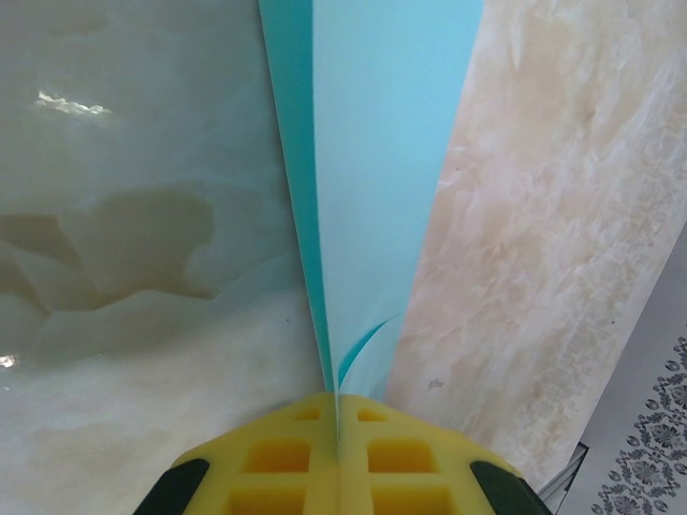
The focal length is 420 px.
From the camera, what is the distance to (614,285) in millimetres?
368

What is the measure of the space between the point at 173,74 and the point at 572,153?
0.202 metres

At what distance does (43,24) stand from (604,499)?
0.793m

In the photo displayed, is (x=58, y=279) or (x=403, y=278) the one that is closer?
(x=58, y=279)

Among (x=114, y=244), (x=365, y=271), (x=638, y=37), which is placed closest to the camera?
(x=114, y=244)

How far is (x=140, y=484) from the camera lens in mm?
112

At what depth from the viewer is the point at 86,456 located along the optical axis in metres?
0.099

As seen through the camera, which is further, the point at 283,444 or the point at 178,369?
the point at 178,369

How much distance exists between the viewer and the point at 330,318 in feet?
0.438

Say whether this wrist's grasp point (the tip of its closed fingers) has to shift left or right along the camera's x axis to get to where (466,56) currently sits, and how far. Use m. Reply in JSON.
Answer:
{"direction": "right", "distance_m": 0.040}

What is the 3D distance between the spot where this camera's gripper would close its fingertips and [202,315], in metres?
0.042

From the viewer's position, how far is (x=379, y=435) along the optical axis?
7.1cm

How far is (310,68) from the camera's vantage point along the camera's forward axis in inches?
3.82

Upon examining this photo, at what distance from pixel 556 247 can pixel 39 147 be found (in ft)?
0.815

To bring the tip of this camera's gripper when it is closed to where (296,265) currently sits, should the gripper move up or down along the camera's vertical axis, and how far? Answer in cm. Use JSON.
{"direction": "up", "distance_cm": 3.3}

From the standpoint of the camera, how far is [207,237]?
9.9 centimetres

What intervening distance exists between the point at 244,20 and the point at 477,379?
0.711 feet

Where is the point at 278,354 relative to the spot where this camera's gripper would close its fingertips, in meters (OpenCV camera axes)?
(-0.018, -0.006, 0.035)

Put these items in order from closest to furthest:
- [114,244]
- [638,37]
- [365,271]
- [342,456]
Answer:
[342,456], [114,244], [365,271], [638,37]

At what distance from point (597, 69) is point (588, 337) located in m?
0.263

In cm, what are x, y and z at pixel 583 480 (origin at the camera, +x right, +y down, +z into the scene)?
(36.8, 32.6, 62.2)

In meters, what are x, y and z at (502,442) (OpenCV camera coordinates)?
(0.128, 0.139, 0.322)

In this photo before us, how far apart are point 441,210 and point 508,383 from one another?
0.174m

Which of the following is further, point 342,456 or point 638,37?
point 638,37

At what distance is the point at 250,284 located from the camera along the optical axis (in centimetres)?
11.2

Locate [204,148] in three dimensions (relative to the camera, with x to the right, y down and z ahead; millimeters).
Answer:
(-28, -24, 91)

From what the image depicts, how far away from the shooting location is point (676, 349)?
1.744 ft
